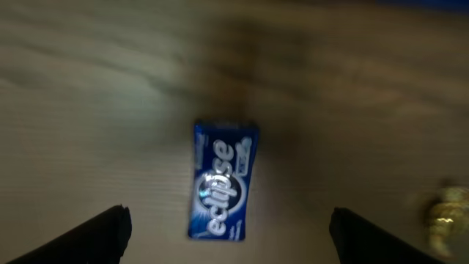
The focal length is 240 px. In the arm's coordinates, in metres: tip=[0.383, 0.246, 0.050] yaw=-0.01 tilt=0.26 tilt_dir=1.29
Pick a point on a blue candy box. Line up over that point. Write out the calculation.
Blue candy box: pixel (222, 180)
Where the gripper would land: (229, 170)
Error right in the picture ≈ -0.005 m
Error up in the picture ≈ -0.006 m
Picture right, in the arm's axes = (cos(yaw), sin(yaw)) = (cos(-0.01), sin(-0.01)) = (1.000, -0.010)
Picture up, in the arm's axes = (-sin(yaw), cos(yaw)) = (0.010, 1.000)
Move = error right × picture right + error up × picture up = -0.005 × (1.000, -0.010) + (-0.006) × (0.010, 1.000) = (-0.005, -0.006) m
New position = tip + move = (0.383, 0.246) + (-0.005, -0.006) = (0.378, 0.240) m
Distance to move = √((-0.005)² + (-0.006)²) = 0.008 m
Already lined up (within 0.02 m)? 0.008 < 0.02, so yes
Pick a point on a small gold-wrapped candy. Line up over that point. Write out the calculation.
Small gold-wrapped candy: pixel (447, 209)
Where the gripper would land: (229, 170)
Error right in the picture ≈ 0.162 m
Error up in the picture ≈ -0.039 m
Picture right, in the arm's axes = (cos(yaw), sin(yaw)) = (cos(-0.01), sin(-0.01)) = (1.000, -0.010)
Picture up, in the arm's axes = (-sin(yaw), cos(yaw)) = (0.010, 1.000)
Move = error right × picture right + error up × picture up = 0.162 × (1.000, -0.010) + (-0.039) × (0.010, 1.000) = (0.162, -0.041) m
New position = tip + move = (0.383, 0.246) + (0.162, -0.041) = (0.545, 0.205) m
Distance to move = √(0.162² + (-0.041)²) = 0.167 m
Already lined up (within 0.02 m)? 0.167 ≥ 0.02, so no
